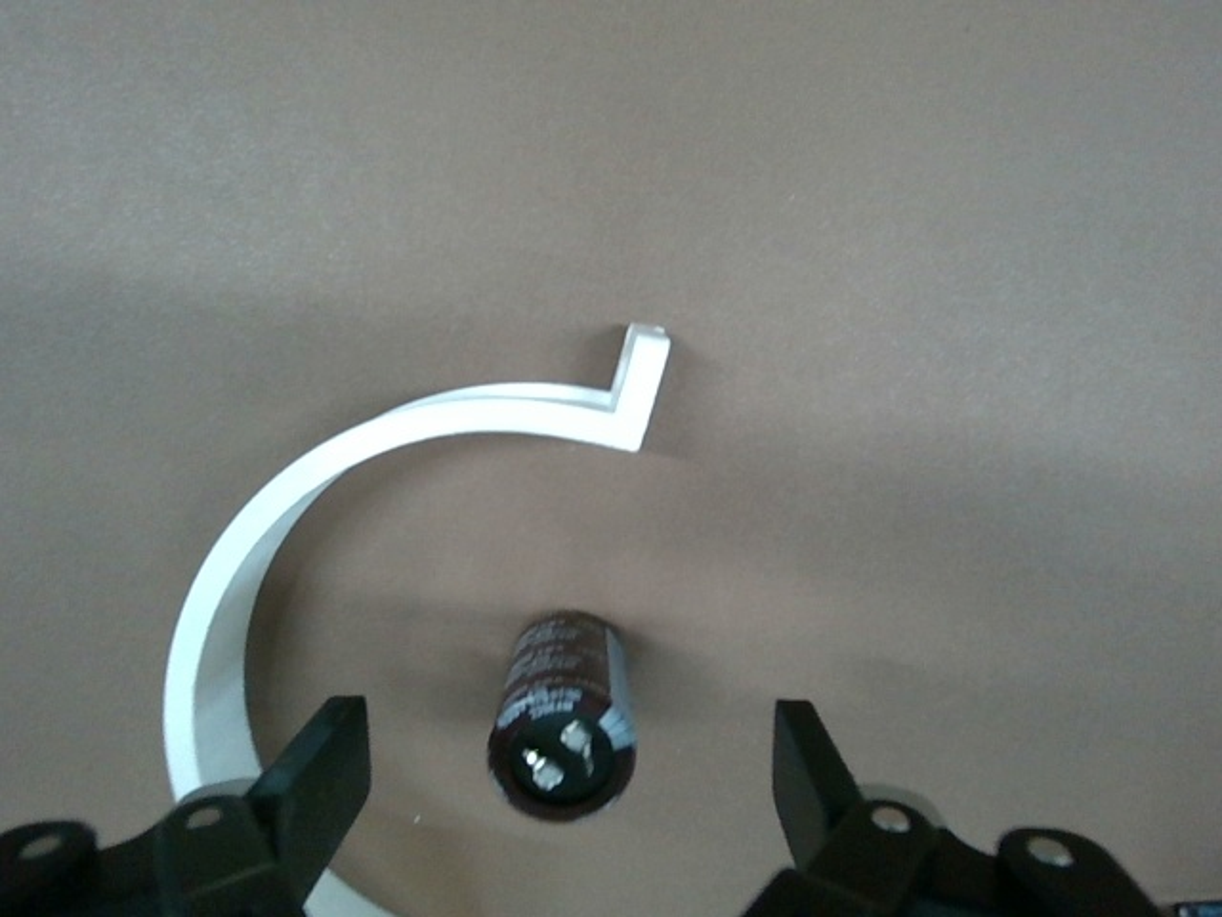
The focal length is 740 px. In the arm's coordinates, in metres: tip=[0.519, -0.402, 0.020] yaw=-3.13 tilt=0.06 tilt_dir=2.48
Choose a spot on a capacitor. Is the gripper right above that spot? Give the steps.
Capacitor: at (562, 744)
Spot straight below the gripper: (570, 746)
Gap right in the image: about -0.001 m
Gap up in the image: about 0.012 m
Image right, in the arm's axes = (cos(yaw), sin(yaw)) = (cos(-3.13), sin(-3.13)) = (-1.000, -0.012)
Image up, in the arm's axes = (-sin(yaw), cos(yaw)) = (0.012, -1.000)
Move = gap right * image right + gap up * image up = -0.001 * (-1.000, -0.012) + 0.012 * (0.012, -1.000) = (0.001, -0.012) m
Goal = tip + move = (0.519, -0.402) + (0.001, -0.012) = (0.520, -0.414) m
Length of the move = sqrt(0.001^2 + (-0.012)^2) = 0.012 m
Lined up (within 0.02 m)? 0.012 < 0.02, so yes
